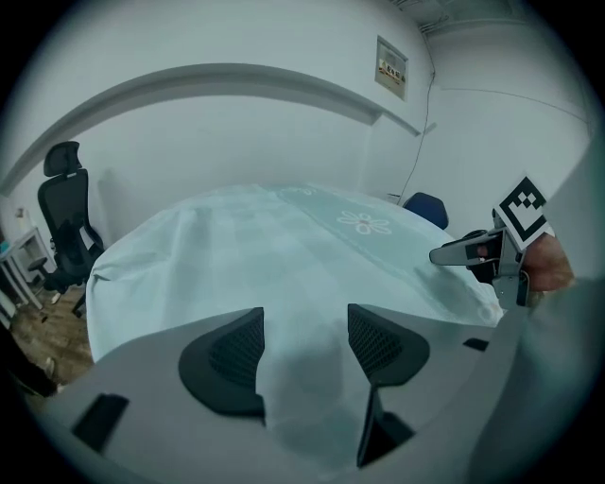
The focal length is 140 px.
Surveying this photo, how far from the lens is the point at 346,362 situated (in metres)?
0.096

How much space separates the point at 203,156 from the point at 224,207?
75.5 cm

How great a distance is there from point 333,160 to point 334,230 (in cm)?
104.3

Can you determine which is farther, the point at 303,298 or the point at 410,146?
the point at 410,146

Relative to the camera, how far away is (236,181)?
0.924 m

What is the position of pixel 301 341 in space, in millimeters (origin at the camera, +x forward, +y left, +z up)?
(111, 1, -91)

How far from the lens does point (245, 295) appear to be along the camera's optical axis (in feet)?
0.469

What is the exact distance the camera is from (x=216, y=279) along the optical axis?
0.154 metres

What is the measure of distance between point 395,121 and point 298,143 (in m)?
0.988

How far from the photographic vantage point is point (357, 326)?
77mm

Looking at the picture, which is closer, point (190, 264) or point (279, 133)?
point (190, 264)

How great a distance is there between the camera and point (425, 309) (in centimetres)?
14.0

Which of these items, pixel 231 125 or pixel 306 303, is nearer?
pixel 306 303

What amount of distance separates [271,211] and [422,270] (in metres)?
0.352

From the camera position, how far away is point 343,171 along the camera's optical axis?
3.889ft

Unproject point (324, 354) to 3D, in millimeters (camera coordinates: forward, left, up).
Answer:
(103, -19, -99)

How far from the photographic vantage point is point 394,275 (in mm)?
194

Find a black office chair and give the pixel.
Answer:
[65, 222]
